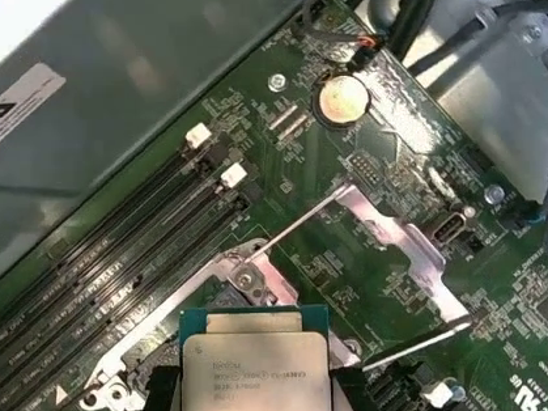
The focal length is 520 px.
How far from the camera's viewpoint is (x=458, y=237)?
0.728 ft

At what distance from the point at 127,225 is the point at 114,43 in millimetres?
110

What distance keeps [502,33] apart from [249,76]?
117 mm

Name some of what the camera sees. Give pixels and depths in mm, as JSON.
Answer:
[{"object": "cpu cover", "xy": [391, 234], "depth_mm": 220}]

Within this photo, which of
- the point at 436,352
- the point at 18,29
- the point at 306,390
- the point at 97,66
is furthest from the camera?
the point at 436,352

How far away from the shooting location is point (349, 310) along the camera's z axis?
0.720 ft

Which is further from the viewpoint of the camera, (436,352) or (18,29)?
(436,352)

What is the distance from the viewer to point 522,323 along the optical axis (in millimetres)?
225

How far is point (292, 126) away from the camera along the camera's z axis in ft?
0.712

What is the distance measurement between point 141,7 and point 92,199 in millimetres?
119

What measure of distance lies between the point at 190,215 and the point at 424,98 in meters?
0.109

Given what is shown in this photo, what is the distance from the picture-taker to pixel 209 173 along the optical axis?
0.209 m

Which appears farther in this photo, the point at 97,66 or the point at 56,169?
the point at 56,169

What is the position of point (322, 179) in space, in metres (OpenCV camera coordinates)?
(0.020, -0.011, 0.219)

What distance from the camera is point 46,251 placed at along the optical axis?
0.209m

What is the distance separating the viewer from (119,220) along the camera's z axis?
210 millimetres

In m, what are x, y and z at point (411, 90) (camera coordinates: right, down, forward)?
(0.057, -0.048, 0.221)

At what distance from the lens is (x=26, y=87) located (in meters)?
0.100
